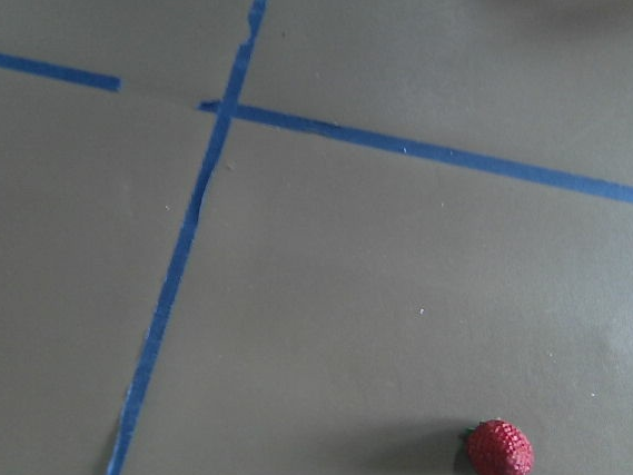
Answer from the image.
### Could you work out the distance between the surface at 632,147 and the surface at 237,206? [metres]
The distance is about 0.235 metres.

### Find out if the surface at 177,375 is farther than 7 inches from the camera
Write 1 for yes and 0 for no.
1

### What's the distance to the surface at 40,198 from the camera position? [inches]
Estimated at 12.4 inches.

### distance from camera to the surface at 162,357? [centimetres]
Roughly 29.1 centimetres.

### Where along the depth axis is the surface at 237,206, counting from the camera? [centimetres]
Maybe 30.7 centimetres.

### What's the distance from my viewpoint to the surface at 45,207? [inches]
12.3 inches or so.

